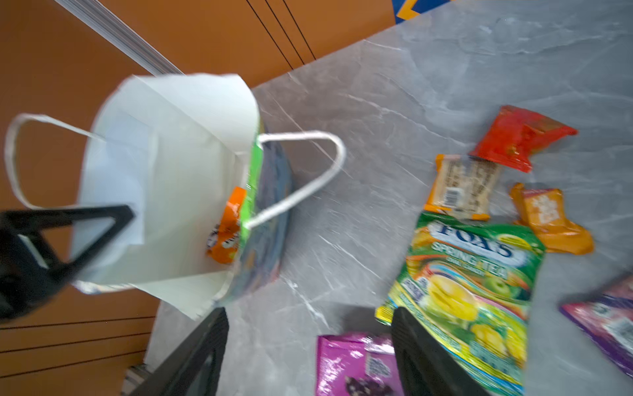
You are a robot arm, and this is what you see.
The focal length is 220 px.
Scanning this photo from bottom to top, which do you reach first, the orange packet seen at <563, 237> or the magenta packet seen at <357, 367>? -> the magenta packet
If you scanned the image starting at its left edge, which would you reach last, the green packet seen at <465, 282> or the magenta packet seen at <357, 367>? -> the green packet
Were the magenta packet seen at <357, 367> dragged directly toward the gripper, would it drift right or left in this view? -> left
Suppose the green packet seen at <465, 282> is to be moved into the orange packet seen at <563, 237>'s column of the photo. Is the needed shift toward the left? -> no
